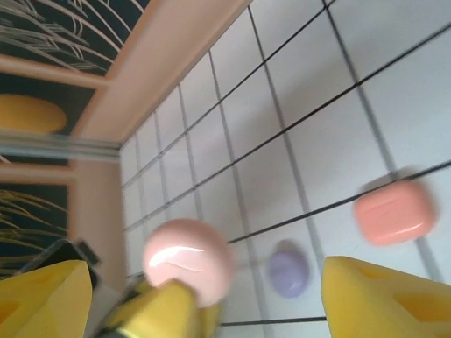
**Question:** how wide is the purple disc, more than 100 millimeters? True or false?
**Answer:** False.

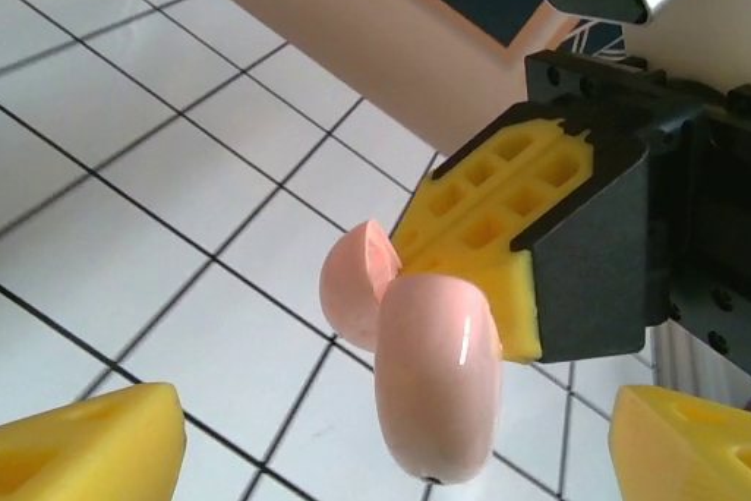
**Question:** how wide is the pale pink rounded charging case, more than 46 millimeters? True or false?
**Answer:** False.

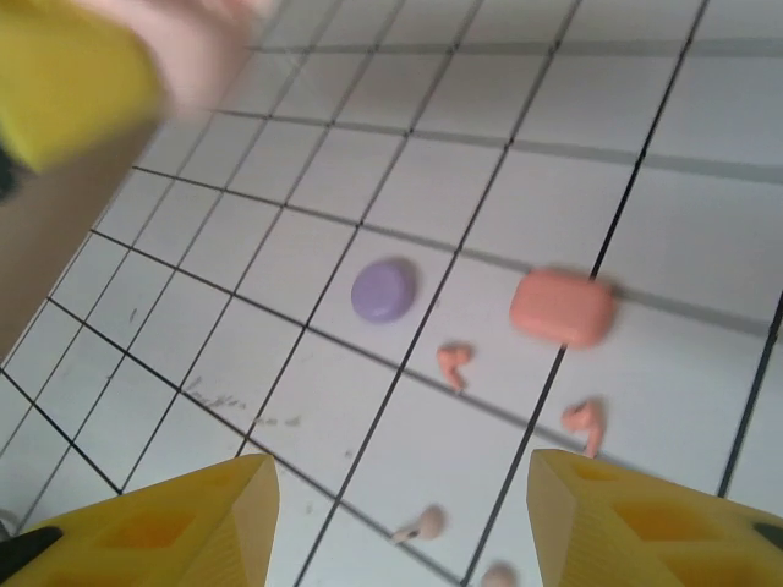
**Question:** how wide is the round purple disc, more than 100 millimeters? True or false?
**Answer:** False.

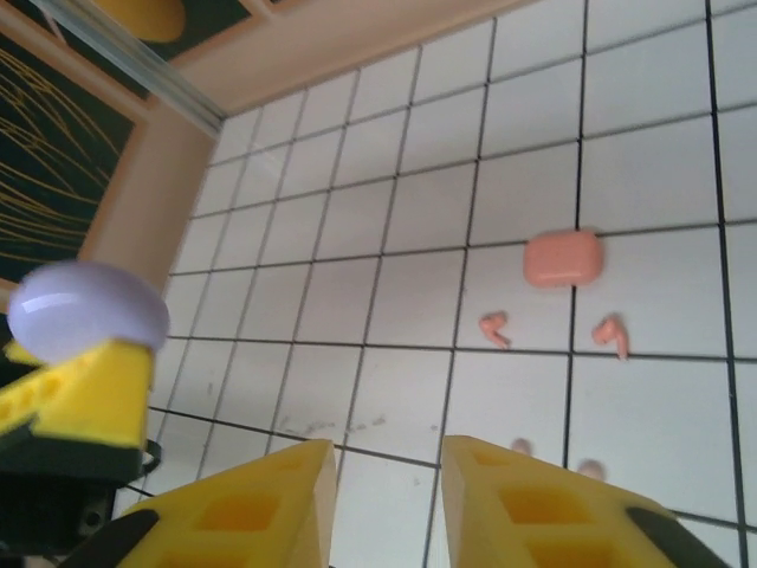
**Question:** how wide is the pink case, more than 100 millimeters? True or false?
**Answer:** False.

